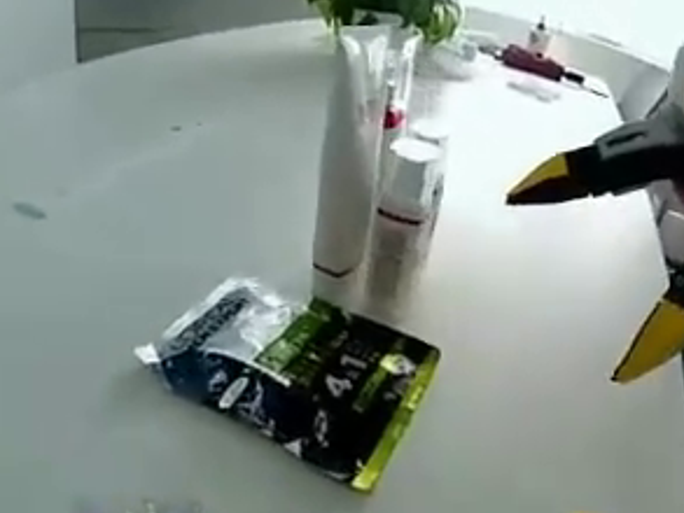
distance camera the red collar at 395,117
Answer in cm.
31.6 cm
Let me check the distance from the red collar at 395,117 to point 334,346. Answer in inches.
6.0 in
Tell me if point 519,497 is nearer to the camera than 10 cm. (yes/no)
no
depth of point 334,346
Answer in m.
0.302 m
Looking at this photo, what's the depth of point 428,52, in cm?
110.6 cm
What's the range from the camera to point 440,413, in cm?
27.0 cm
